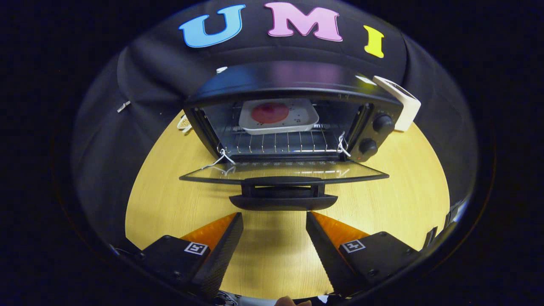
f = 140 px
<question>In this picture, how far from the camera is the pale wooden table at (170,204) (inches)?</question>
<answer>9.9 inches</answer>
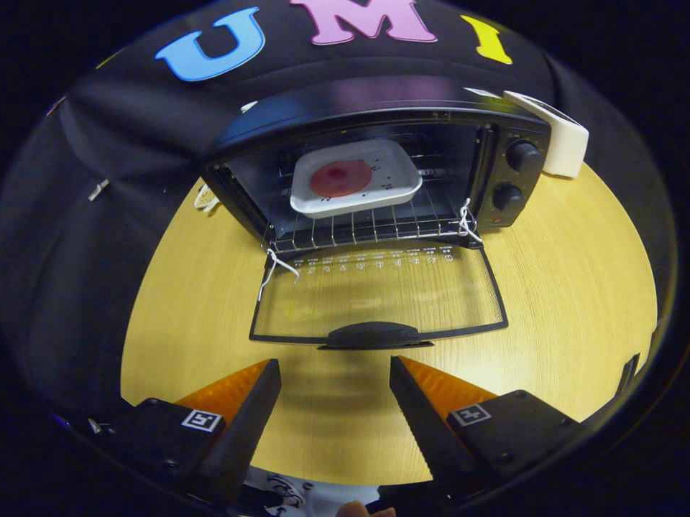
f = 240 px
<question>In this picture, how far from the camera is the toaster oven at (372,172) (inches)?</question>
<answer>10.7 inches</answer>
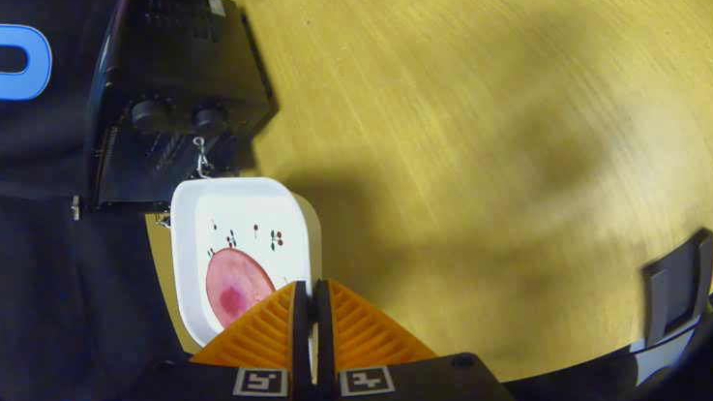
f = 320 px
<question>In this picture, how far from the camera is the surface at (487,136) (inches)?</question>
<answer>7.9 inches</answer>
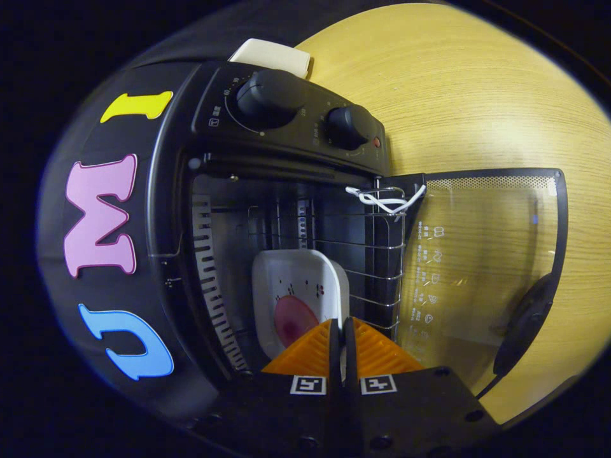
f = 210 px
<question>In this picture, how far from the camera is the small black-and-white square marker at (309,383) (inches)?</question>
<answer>2.3 inches</answer>
